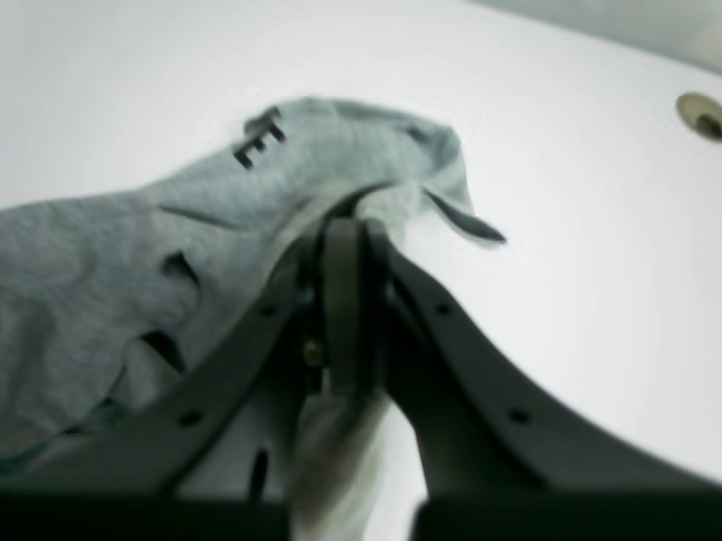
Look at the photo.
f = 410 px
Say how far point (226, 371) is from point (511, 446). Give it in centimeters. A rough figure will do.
It's about 5 centimeters.

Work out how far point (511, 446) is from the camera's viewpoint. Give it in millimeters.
Depth: 53 millimeters.

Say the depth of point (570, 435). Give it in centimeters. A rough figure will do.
About 6 centimeters from the camera.

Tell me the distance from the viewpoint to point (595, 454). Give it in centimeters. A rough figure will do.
The camera is 5 centimeters from point (595, 454).

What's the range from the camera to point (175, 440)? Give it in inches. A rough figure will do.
Its depth is about 2 inches.

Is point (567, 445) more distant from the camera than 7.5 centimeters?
Nope.

